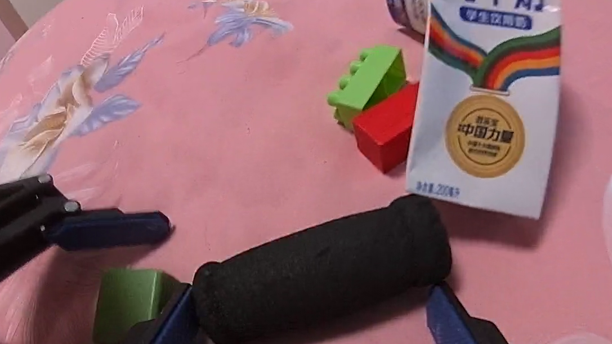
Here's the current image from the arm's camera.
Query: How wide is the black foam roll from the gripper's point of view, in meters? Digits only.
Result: 0.030
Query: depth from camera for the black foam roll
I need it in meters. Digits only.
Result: 0.100
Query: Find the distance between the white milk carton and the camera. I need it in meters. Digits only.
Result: 0.091
